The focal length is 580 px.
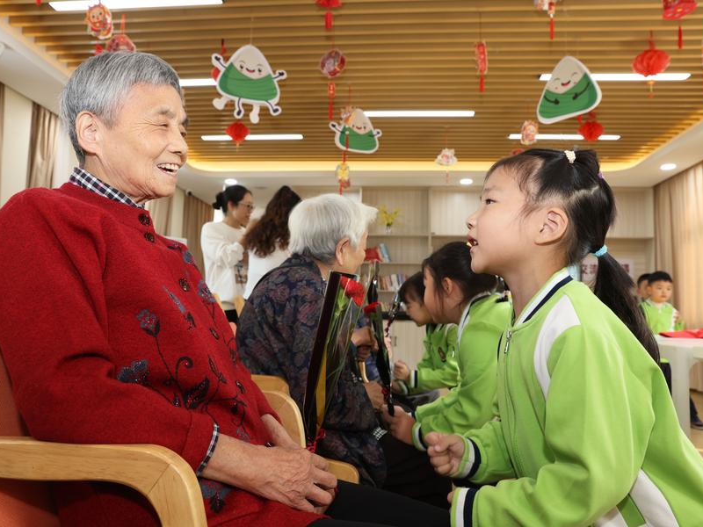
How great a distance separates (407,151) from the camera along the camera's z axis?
8.19 metres

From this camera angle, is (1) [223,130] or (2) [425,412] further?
(1) [223,130]

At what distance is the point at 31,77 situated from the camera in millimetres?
5338

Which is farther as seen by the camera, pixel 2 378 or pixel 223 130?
pixel 223 130

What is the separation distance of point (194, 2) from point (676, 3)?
3231 mm

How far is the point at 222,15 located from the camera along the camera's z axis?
177 inches

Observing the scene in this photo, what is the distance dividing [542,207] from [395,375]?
1729 mm

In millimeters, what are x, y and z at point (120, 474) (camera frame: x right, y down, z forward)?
(-310, 284, 770)

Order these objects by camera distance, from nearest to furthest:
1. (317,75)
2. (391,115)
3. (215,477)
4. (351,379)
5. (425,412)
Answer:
(215,477)
(351,379)
(425,412)
(317,75)
(391,115)

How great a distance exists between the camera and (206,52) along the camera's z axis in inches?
201

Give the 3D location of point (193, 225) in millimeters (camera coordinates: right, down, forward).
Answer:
(-2811, -681, 10251)

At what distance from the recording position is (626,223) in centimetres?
942

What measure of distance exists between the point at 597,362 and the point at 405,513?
49 centimetres

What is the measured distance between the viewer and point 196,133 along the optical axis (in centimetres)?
734

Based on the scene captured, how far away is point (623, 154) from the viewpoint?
8195 millimetres

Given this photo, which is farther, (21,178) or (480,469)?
(21,178)

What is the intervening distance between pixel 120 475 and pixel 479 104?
6118 mm

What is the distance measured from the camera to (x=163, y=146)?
43.8 inches

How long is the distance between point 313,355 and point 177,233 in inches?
359

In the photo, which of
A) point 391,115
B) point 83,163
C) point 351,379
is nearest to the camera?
point 83,163

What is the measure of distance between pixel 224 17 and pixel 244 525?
439 centimetres

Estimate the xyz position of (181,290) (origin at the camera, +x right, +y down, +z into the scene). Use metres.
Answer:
(-0.31, 0.05, 1.03)

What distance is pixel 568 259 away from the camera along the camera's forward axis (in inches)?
44.6
